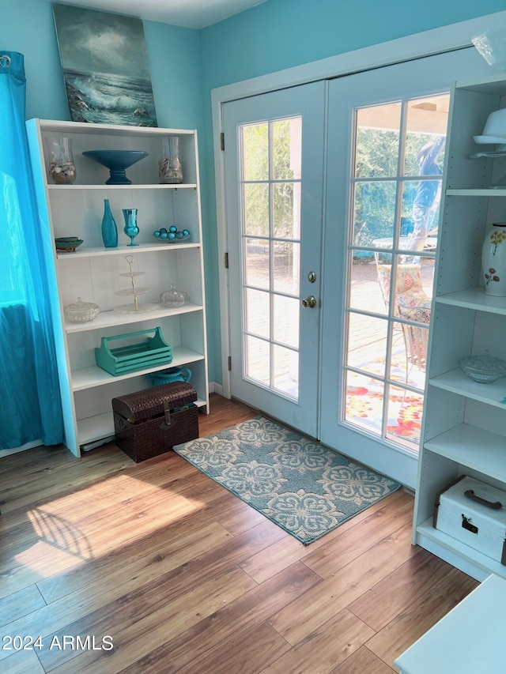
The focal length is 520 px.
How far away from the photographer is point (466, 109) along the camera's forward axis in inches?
71.7

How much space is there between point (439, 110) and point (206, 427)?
218 centimetres

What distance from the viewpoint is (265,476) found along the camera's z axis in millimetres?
2732

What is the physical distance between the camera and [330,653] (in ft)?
5.67

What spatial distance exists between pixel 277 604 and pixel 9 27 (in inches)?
116

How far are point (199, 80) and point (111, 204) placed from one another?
3.42ft

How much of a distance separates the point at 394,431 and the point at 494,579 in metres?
1.47

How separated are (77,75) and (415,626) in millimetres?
3032

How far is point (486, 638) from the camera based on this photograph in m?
1.01

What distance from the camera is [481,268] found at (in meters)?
2.02

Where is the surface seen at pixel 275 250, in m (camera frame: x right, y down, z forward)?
(0.13, -0.51, 3.08)

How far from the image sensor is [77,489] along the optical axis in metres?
2.68

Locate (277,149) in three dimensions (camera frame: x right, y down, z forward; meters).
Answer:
(0.14, -1.05, 2.92)

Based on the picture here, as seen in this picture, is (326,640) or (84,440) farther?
(84,440)

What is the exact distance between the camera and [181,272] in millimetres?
3451

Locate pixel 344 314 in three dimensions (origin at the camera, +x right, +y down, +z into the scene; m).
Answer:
(0.48, -0.12, 2.72)

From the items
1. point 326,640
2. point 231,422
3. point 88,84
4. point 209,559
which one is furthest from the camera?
point 231,422

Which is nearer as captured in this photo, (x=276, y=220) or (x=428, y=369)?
(x=428, y=369)

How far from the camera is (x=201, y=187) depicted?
138 inches

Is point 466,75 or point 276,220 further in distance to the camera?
point 276,220

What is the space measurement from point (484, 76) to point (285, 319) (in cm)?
161

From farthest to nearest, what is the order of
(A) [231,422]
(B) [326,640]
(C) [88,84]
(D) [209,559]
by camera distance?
(A) [231,422]
(C) [88,84]
(D) [209,559]
(B) [326,640]

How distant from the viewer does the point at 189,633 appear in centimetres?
182
